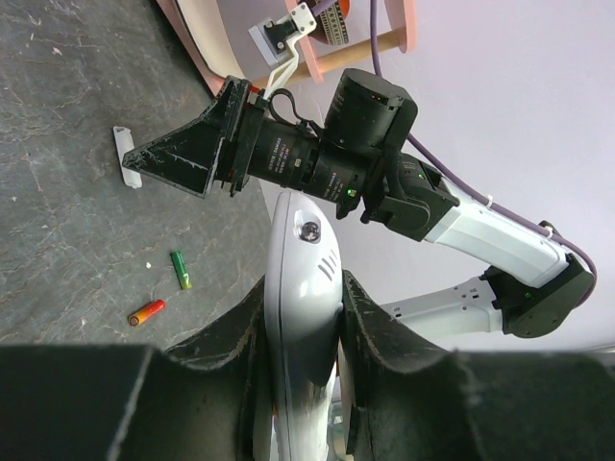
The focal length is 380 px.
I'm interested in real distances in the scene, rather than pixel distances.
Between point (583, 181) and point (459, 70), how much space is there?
0.342m

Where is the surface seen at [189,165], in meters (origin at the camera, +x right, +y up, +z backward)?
(-0.104, 0.055, -0.315)

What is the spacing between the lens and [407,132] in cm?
32.4

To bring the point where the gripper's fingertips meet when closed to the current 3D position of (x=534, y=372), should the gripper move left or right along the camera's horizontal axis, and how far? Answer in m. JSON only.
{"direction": "right", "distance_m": 0.022}

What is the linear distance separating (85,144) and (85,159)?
0.016 m

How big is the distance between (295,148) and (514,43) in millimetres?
658

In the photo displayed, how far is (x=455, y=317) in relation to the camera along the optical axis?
484 mm

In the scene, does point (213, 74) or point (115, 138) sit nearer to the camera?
point (115, 138)

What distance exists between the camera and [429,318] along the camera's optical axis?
1.610 feet

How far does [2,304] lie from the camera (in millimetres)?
221

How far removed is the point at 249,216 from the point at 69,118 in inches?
15.52

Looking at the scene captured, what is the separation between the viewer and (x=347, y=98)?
304 millimetres

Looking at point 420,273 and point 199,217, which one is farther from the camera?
point 420,273

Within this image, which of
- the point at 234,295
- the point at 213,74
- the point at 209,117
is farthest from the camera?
the point at 213,74

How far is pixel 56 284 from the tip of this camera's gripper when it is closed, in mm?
210

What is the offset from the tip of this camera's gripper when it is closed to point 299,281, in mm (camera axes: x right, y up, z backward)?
(-1, 8, 61)

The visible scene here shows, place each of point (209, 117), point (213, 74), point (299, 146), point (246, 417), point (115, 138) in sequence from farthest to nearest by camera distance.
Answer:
point (213, 74) → point (115, 138) → point (299, 146) → point (209, 117) → point (246, 417)

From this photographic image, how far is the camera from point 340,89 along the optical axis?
1.008 ft

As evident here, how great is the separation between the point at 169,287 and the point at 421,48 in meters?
0.690

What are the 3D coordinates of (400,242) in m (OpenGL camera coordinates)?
(0.191, -0.025, -0.829)

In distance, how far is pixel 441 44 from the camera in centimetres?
76.6

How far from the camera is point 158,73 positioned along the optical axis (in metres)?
0.492

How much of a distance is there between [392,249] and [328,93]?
1.204ft

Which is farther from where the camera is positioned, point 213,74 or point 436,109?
point 436,109

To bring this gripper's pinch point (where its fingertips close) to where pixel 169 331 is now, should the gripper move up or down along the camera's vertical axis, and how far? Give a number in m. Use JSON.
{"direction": "down", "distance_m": 0.080}

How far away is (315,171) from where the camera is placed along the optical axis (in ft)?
1.106

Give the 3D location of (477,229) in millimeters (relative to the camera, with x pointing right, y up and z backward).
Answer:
(170, 2, -390)
